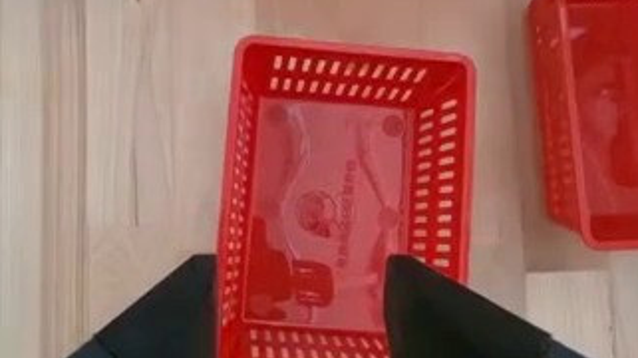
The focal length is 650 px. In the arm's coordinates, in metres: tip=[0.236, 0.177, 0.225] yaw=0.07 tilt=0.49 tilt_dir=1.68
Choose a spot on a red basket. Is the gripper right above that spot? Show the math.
Red basket: at (350, 114)
Spot straight below the gripper: (275, 268)
Gap right in the image ≈ 0.042 m
Gap up in the image ≈ 0.083 m
Image right, in the arm's axes = (cos(yaw), sin(yaw)) = (cos(0.07), sin(0.07)) = (0.998, 0.070)
Image up, in the arm's axes = (-sin(yaw), cos(yaw)) = (-0.070, 0.998)
Move = gap right * image right + gap up * image up = 0.042 * (0.998, 0.070) + 0.083 * (-0.070, 0.998) = (0.036, 0.086) m
New position = tip + move = (0.236, 0.177) + (0.036, 0.086) = (0.272, 0.263) m
Distance to move = sqrt(0.036^2 + 0.086^2) = 0.093 m
Lined up (within 0.02 m)? 0.093 >= 0.02, so no
